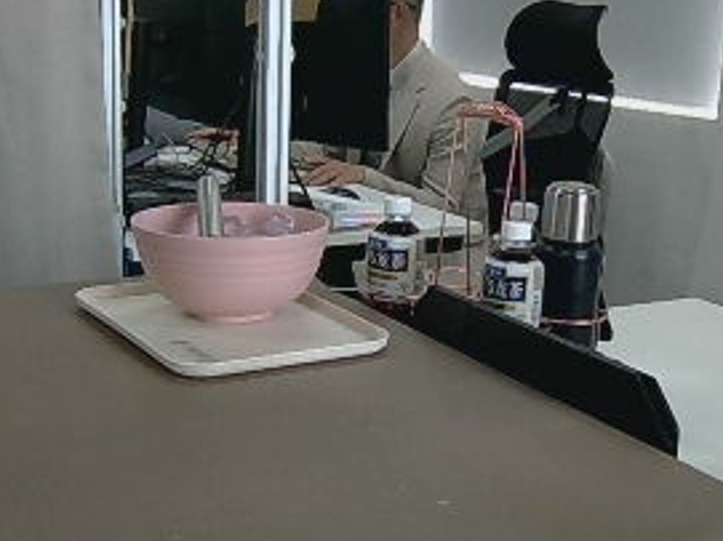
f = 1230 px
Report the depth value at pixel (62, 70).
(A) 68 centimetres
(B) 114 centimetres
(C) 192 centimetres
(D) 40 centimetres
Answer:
C
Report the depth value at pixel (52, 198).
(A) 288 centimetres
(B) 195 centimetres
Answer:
B
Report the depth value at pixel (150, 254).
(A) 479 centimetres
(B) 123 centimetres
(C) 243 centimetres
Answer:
B
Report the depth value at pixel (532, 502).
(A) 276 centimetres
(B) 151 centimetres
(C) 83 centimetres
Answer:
C
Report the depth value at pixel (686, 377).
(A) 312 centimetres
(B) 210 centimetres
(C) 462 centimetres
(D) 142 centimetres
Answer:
D
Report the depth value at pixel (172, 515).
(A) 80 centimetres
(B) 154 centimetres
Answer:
A
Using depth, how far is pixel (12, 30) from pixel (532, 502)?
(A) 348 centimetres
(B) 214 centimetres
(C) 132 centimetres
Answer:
C
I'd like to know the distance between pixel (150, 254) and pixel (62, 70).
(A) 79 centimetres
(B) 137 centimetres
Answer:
A
